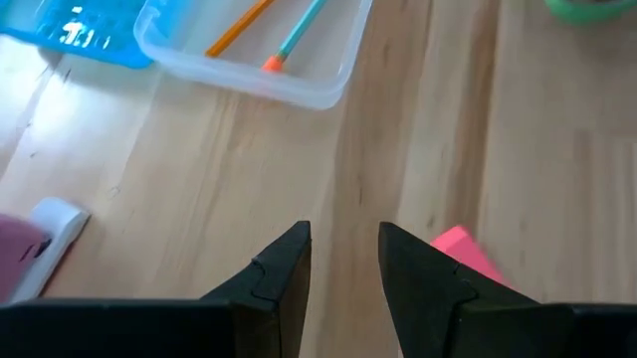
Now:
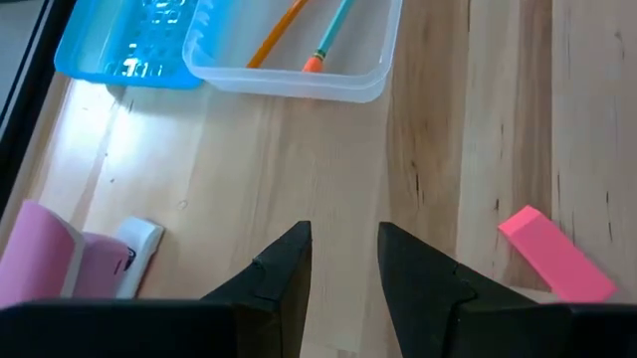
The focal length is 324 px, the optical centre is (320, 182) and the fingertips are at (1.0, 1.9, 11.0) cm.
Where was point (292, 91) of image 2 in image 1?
[249, 88]
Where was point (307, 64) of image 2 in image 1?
[267, 62]
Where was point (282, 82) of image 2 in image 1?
[240, 76]
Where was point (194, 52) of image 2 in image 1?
[148, 29]
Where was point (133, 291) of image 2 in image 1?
[43, 281]
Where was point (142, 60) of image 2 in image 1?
[87, 27]
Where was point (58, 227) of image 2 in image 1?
out of view
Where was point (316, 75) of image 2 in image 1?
[275, 74]
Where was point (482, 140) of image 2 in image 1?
[424, 162]
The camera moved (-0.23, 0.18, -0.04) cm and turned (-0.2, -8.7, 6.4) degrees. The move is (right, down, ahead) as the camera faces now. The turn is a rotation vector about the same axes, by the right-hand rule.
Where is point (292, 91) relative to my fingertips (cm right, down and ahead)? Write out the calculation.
Same point in image 1: (249, 88)
Lens distortion: small
Corrected for the turn = (249, 88) rotated by (0.2, 8.7, -6.4) degrees = (289, 95)
Parallax in y = 95 - 91 = 4 px, too small to triangulate
Estimated depth ≈ 20.5 cm
Right of the camera = (x - centre x) * depth / focal length = (292 - 320) * 20.5 / 324 = -1.8 cm
Down from the camera = (y - centre y) * depth / focal length = (91 - 182) * 20.5 / 324 = -5.8 cm
Offset = (right, down, depth) - fingertips = (-1.8, -5.8, 20.5) - (1.0, 1.9, 11.0) = (-2.8, -7.7, 9.5) cm
Between the fingers? no
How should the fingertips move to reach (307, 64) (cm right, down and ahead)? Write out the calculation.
Same point in image 1: (267, 62)
Lens distortion: small
Corrected for the turn = (267, 62) rotated by (0.2, 8.7, -6.4) degrees = (304, 66)
Parallax in x = 304 - 307 = -3 px, too small to triangulate
Estimated depth ≈ 21.5 cm
Right of the camera = (x - centre x) * depth / focal length = (307 - 320) * 21.5 / 324 = -0.9 cm
Down from the camera = (y - centre y) * depth / focal length = (64 - 182) * 21.5 / 324 = -7.8 cm
Offset = (right, down, depth) - fingertips = (-0.9, -7.8, 21.5) - (1.0, 1.9, 11.0) = (-1.9, -9.7, 10.5) cm
Between the fingers? no
